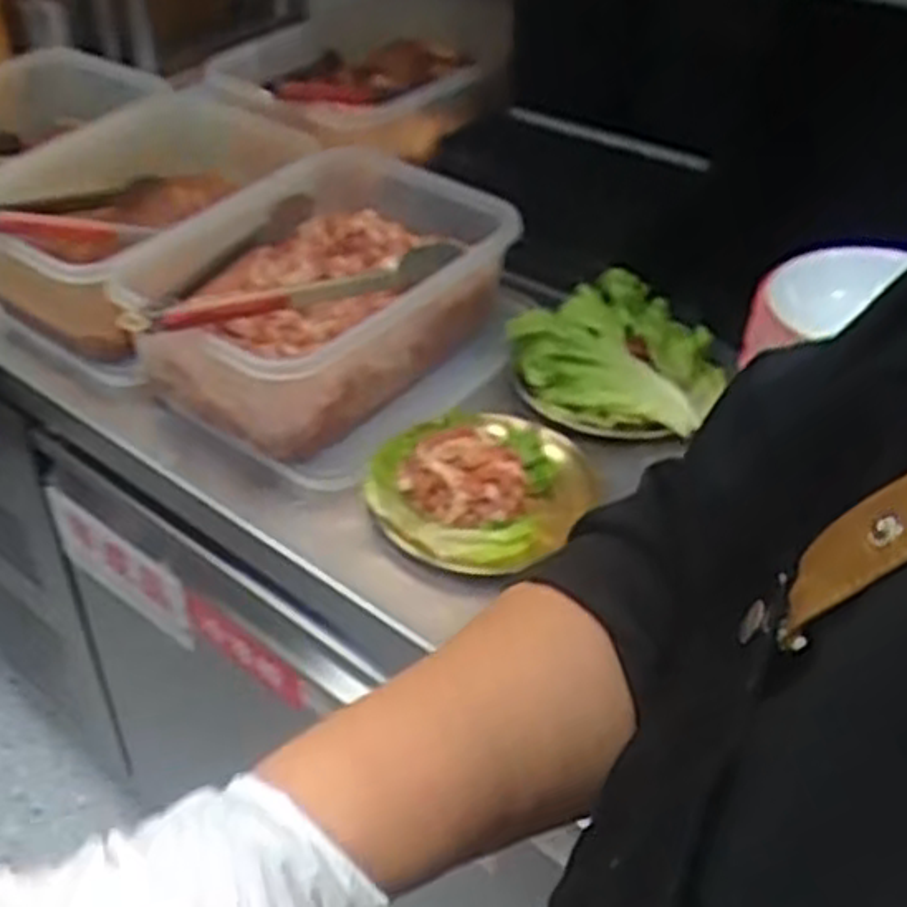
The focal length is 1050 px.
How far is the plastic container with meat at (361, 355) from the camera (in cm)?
89.6
